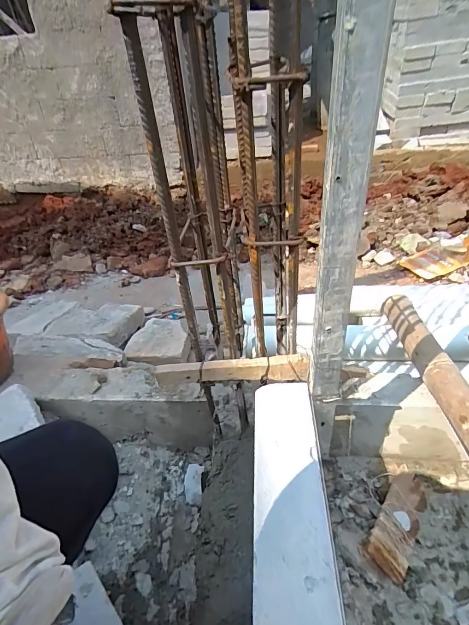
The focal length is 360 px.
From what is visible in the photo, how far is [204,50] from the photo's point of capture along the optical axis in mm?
405

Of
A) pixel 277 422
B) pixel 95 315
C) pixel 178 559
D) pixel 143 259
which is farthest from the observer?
pixel 143 259

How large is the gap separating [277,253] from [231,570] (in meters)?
0.435

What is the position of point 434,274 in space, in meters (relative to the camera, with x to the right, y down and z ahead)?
(0.897, -0.173, 1.601)

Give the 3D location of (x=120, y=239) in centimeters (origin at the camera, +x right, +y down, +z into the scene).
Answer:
(-65.9, -42.2, 205.9)

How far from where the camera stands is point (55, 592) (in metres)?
0.242

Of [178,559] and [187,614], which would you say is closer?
[187,614]

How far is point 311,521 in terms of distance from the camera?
0.359 m

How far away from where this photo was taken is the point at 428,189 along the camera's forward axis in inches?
79.07

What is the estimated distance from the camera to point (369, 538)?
614mm

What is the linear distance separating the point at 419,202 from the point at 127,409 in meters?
1.934

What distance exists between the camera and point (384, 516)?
2.123 feet

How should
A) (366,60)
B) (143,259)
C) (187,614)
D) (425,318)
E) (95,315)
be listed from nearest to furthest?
(366,60) → (187,614) → (425,318) → (95,315) → (143,259)

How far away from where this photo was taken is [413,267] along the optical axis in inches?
64.48

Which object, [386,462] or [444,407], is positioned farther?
[386,462]

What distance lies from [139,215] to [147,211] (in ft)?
0.247

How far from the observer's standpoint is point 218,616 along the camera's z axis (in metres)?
0.410

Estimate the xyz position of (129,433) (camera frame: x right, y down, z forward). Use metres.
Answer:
(-0.234, 0.271, 0.794)

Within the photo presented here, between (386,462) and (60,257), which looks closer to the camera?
(386,462)

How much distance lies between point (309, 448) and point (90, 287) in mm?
1646

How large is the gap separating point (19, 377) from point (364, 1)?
35.30 inches

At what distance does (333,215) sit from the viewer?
0.333 m

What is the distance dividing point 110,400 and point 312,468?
0.493 metres
